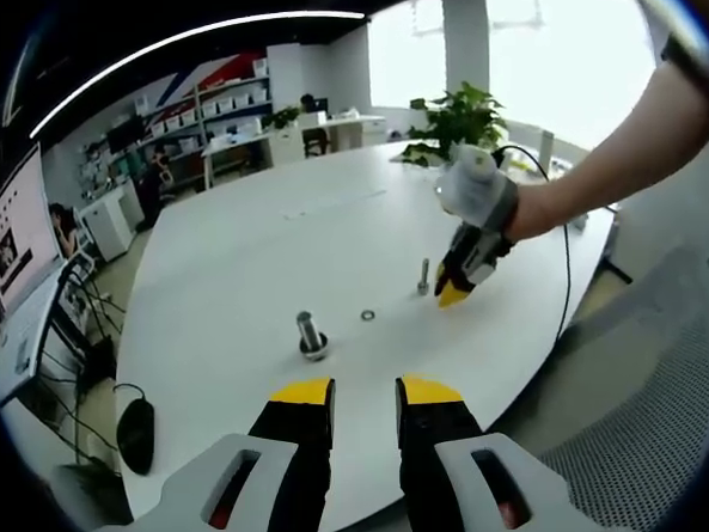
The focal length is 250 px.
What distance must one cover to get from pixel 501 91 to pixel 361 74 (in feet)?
9.04

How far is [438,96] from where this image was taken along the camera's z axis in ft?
8.56

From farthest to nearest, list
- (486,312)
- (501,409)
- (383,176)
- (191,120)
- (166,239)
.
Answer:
(191,120) > (383,176) > (166,239) > (486,312) > (501,409)

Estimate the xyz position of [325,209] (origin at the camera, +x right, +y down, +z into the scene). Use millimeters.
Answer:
(-74, -145, 641)

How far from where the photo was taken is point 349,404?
0.25m

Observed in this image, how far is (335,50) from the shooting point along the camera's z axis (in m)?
3.78

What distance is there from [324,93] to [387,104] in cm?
198.1

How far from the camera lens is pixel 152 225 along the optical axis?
2969 millimetres

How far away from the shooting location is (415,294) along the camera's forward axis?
37.9 cm

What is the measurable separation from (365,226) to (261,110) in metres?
5.04

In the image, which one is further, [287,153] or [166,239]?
[287,153]

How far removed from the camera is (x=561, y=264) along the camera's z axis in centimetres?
40.0

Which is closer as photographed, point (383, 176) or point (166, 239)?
point (166, 239)

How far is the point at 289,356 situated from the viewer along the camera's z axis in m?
0.31

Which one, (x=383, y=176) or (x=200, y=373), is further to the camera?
(x=383, y=176)

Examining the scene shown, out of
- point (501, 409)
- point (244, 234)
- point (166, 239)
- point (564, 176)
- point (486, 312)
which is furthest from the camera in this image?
point (166, 239)

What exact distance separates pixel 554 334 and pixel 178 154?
216.10 inches

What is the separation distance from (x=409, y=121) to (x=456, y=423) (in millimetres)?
3910

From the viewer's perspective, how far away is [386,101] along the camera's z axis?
3.39m

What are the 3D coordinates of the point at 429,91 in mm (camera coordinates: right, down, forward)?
(983, -2325, 2678)

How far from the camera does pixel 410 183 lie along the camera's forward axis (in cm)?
75.8

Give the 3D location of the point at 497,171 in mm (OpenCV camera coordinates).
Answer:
(141, -94, 209)

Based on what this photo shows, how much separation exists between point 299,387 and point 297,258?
401mm
